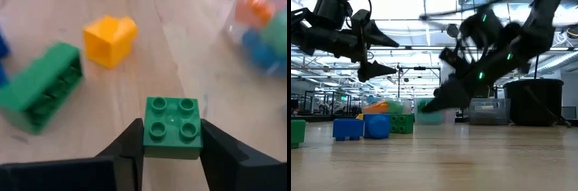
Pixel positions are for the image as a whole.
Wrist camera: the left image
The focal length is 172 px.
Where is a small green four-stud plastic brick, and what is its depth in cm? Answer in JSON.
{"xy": [173, 128], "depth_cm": 9.3}
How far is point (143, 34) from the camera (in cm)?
22.0
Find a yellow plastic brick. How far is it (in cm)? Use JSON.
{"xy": [110, 39], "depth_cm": 14.7}
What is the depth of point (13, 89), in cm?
10.0
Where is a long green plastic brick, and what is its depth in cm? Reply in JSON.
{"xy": [38, 87], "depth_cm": 10.4}
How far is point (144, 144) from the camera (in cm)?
8.4
